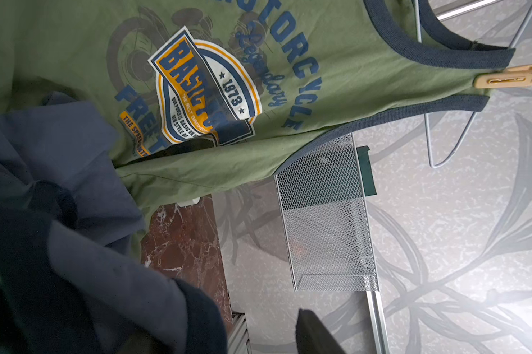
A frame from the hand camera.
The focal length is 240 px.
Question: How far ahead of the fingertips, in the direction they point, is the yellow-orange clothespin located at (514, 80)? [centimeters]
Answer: 21 centimeters

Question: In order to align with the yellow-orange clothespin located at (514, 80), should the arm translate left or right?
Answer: right

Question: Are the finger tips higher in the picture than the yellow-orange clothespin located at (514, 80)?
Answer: no

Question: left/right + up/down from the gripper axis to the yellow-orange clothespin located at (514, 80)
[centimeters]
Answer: 30 centimeters right / 7 centimeters up

